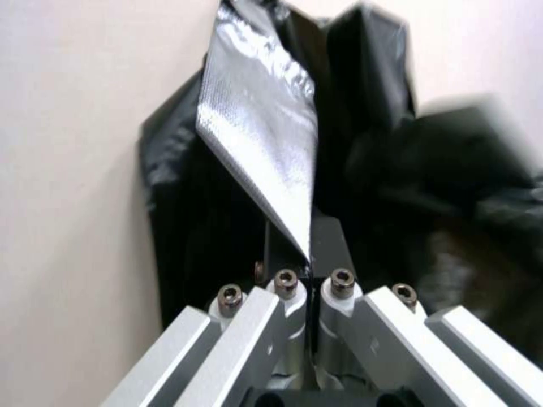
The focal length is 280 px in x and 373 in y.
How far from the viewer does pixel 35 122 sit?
0.236 meters

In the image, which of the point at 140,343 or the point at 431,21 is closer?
the point at 140,343

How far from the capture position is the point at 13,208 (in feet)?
0.772

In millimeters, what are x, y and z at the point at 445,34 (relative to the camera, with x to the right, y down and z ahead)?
(269, -199, 424)

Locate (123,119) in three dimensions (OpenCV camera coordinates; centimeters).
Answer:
(-14.3, -6.2, 26.3)

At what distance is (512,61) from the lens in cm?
49.9

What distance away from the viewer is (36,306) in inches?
9.74

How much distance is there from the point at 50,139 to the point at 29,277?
0.094m

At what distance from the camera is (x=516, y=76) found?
508 mm

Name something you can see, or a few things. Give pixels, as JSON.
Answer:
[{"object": "silvery film", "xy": [266, 147]}]

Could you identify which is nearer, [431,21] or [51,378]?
[51,378]

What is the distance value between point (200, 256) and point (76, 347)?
0.466 feet

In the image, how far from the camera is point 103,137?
0.257 meters

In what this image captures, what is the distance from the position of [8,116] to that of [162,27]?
141 mm

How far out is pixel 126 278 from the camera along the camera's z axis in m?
0.276

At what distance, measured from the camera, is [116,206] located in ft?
0.874

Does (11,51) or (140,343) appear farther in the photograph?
(140,343)

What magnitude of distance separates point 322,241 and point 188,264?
15.3 cm
